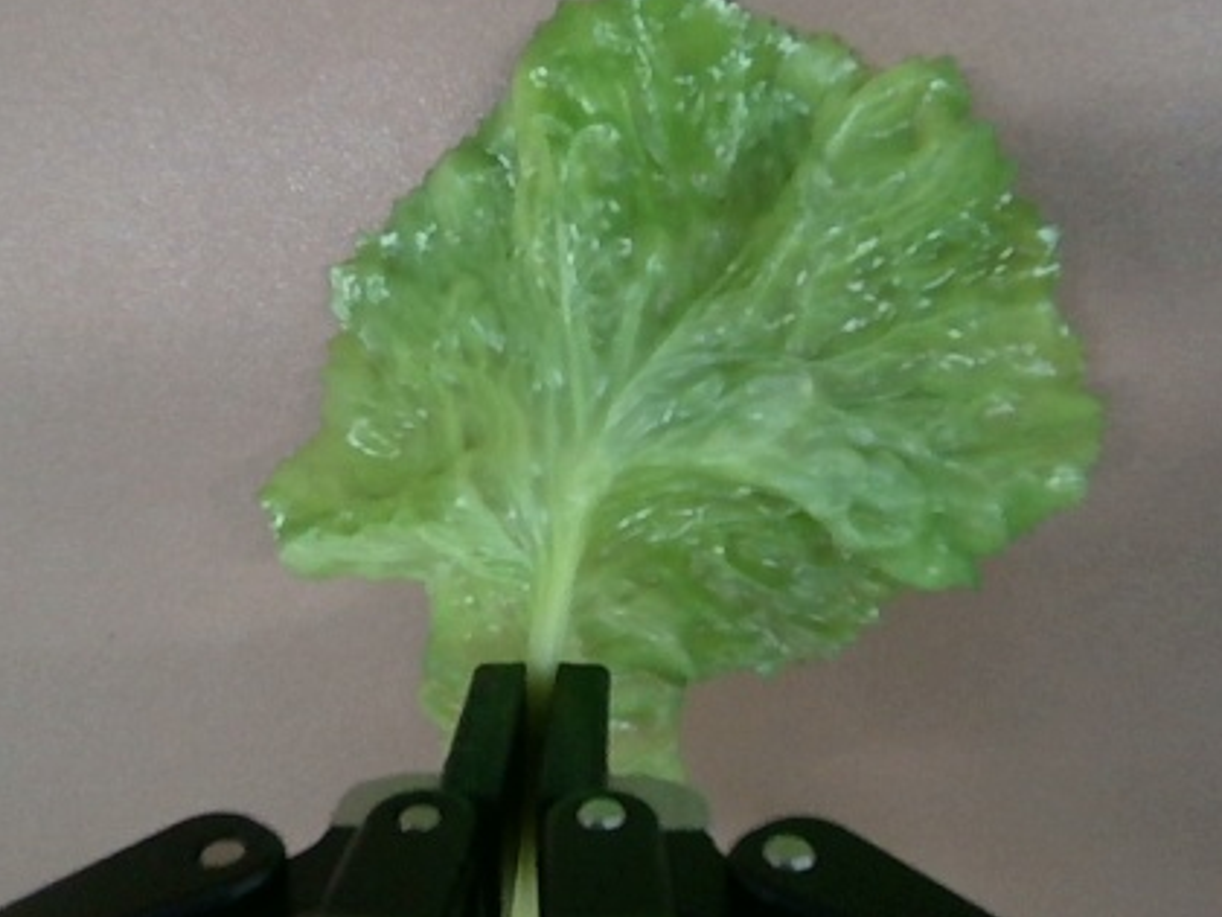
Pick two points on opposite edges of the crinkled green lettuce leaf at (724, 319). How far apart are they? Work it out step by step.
Physical size ≈ 13.5 cm
Edge pixels: (323, 575), (996, 147)
Size in the image = √((996 - 323)² + (575 - 147)²) = 798 px
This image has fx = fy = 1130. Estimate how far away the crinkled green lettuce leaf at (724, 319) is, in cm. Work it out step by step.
Distance = focal length × physical size / size in the image = 1130 × 13.5 / 798 = 19.1 cm
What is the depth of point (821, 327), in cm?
17.9
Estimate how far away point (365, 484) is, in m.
0.198
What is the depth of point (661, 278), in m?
0.181
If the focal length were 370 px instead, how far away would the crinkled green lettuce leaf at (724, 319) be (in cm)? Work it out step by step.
Distance = focal length × physical size / size in the image = 370 × 13.5 / 798 = 6.3 cm
